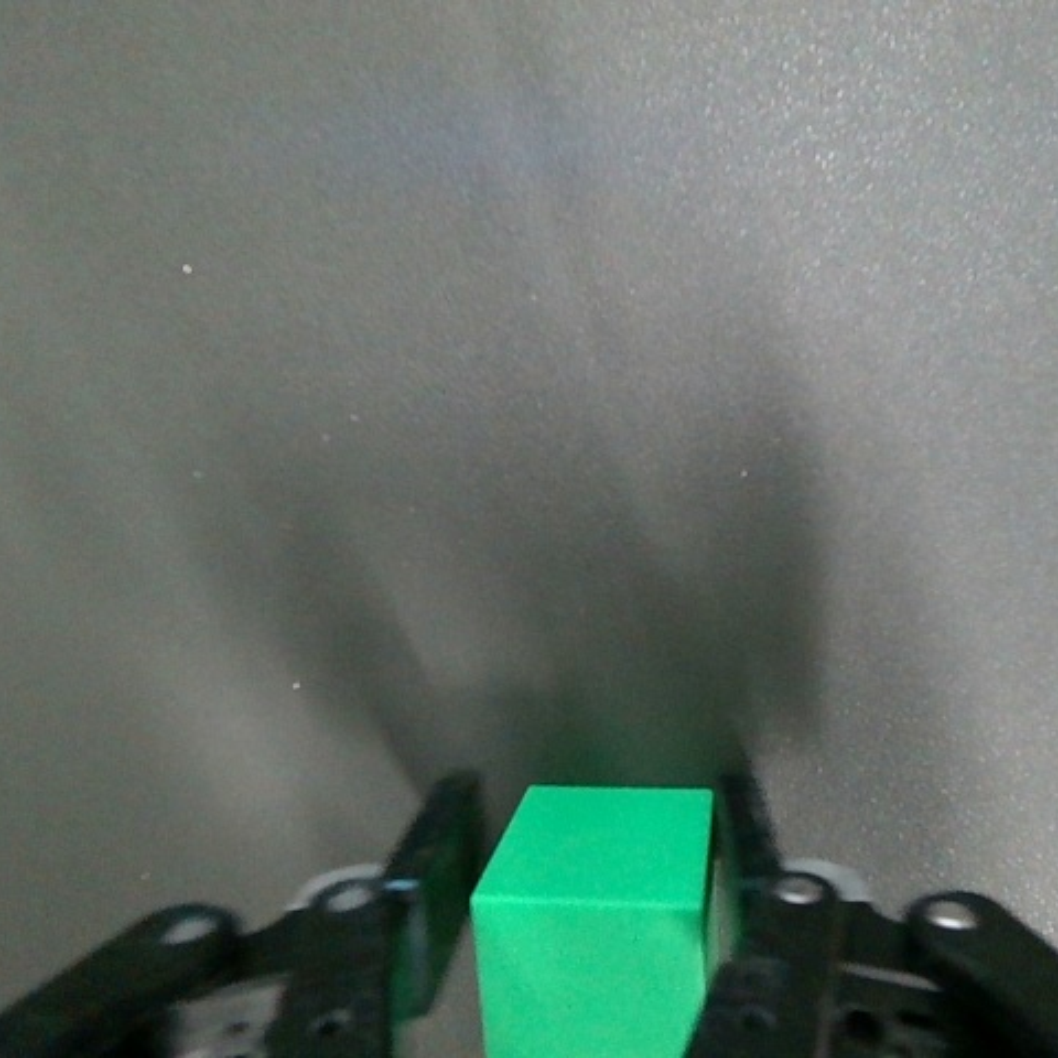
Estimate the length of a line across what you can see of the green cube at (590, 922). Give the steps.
True size ≈ 3.3 cm
Endpoints: (474, 922), (706, 922)
Size in the image = 706 - 474 = 232 px
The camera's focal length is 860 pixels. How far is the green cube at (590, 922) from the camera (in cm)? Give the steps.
Distance from the camera = focal length × true size / size in the image = 860 × 3.3 / 232 = 12.2 cm
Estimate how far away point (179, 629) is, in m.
0.16
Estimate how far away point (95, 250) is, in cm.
14.4
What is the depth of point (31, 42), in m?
0.14
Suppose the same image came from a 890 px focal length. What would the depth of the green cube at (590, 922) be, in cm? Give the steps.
Distance from the camera = focal length × true size / size in the image = 890 × 3.3 / 232 = 12.7 cm
